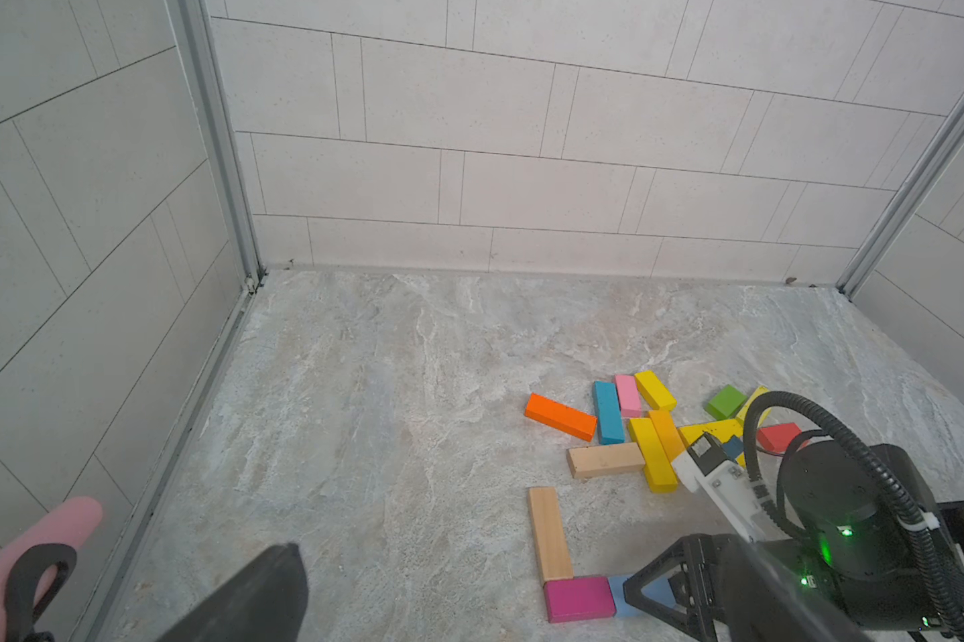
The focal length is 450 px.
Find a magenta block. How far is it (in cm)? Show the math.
Pixel: (580, 598)
Endpoints: (546, 602), (612, 595)
Size in pixels = √((612 - 546)² + (602 - 595)²) = 66 px
Physical size ≈ 6.1 cm
Distance = focal length · physical size / size in pixels = 450 · 6.1 / 66 = 41.6 cm
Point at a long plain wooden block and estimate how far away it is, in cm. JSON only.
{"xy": [616, 459], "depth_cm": 51.2}
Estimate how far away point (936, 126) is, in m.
0.785
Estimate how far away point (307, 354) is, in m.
0.574
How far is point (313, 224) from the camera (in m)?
0.700
